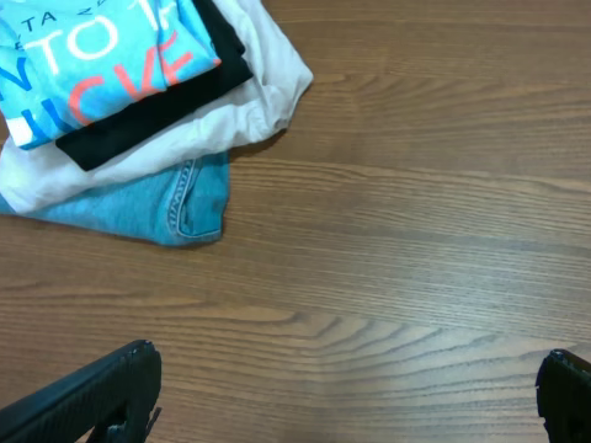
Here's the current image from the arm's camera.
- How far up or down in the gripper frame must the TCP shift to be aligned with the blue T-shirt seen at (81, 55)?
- 53 mm up.
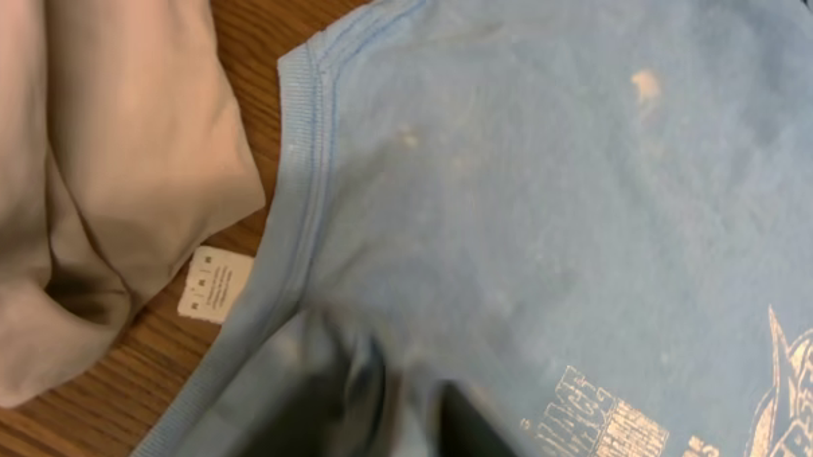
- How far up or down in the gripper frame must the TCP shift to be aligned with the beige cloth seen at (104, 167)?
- 36 mm up.
